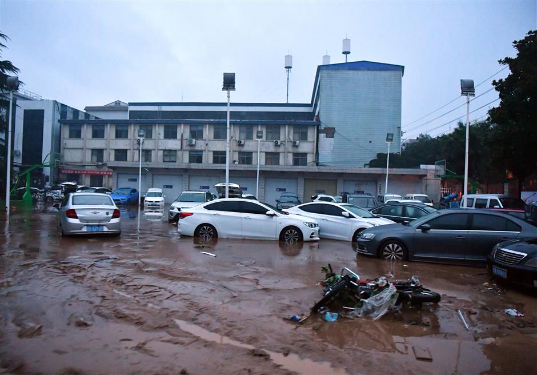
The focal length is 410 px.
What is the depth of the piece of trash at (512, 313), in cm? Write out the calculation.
Edge pixels: (504, 311), (523, 314)
Actual size ≈ 29.4 cm
Size in pixels = √((523 − 504)² + (314 − 311)²) = 19 px
Depth = focal length × actual size ÷ size in pixels = 410 × 29.4 ÷ 19 = 634.4 cm
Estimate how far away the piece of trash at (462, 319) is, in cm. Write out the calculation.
Edge pixels: (458, 309), (468, 330)
Actual size ≈ 33.1 cm
Size in pixels = √((468 − 458)² + (330 − 309)²) = 23 px
Depth = focal length × actual size ÷ size in pixels = 410 × 33.1 ÷ 23 = 590.0 cm
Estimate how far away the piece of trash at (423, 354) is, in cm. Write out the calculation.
Edge pixels: (412, 346), (432, 360)
Actual size ≈ 27.7 cm
Size in pixels = √((432 − 412)² + (360 − 346)²) = 24 px
Depth = focal length × actual size ÷ size in pixels = 410 × 27.7 ÷ 24 = 473.2 cm
